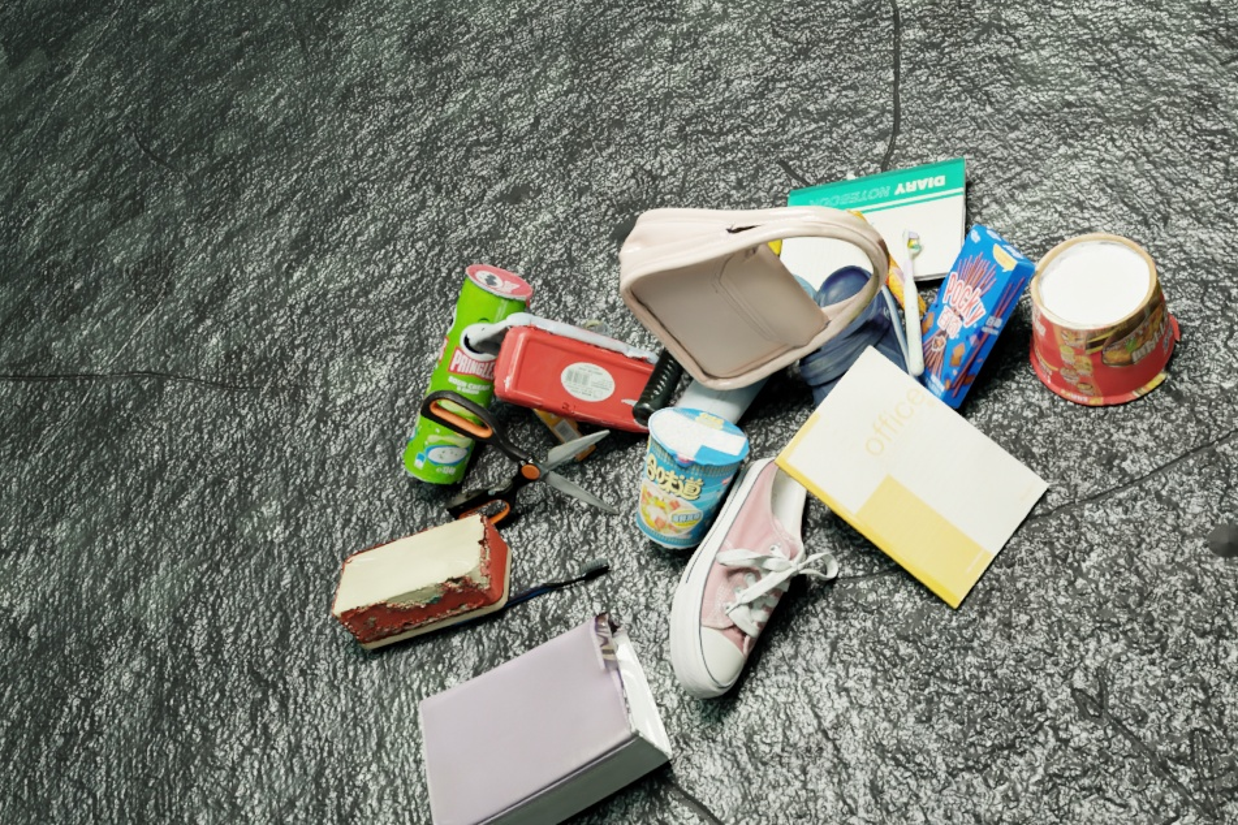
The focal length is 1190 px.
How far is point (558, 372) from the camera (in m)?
1.180
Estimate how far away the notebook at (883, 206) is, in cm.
129.8
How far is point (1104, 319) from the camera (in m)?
1.049
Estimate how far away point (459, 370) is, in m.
1.230
